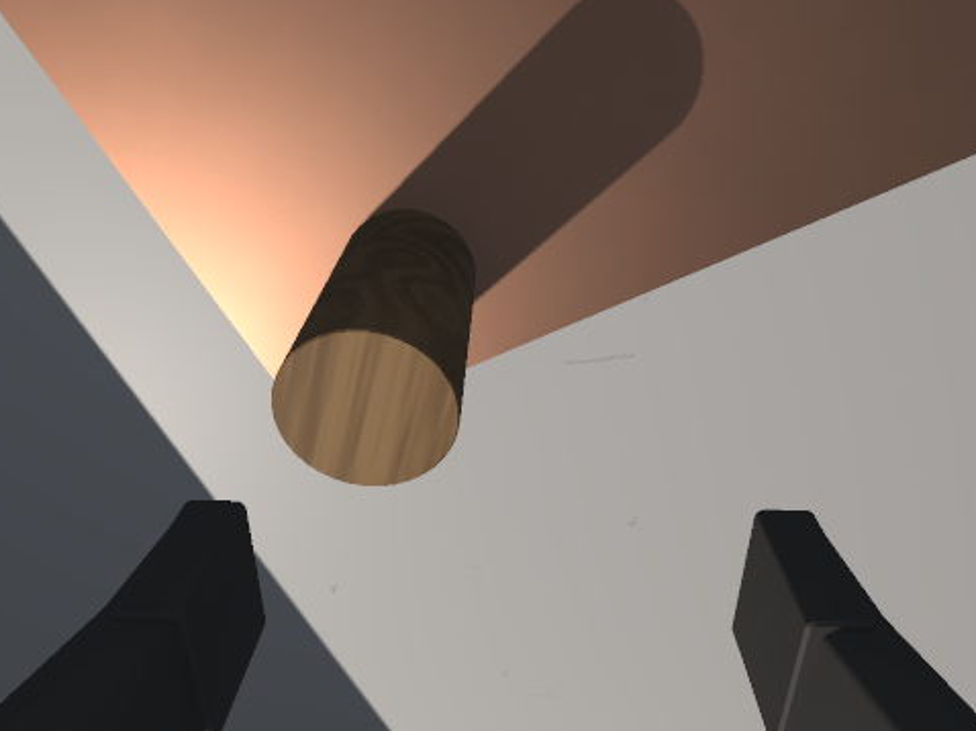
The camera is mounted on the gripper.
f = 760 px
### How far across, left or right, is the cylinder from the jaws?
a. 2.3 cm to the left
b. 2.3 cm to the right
a. 2.3 cm to the left

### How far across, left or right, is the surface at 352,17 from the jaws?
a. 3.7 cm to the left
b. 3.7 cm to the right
a. 3.7 cm to the left

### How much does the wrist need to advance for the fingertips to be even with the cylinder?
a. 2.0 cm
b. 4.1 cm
b. 4.1 cm

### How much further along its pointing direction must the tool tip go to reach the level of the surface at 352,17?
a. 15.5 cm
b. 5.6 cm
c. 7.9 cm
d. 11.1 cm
d. 11.1 cm

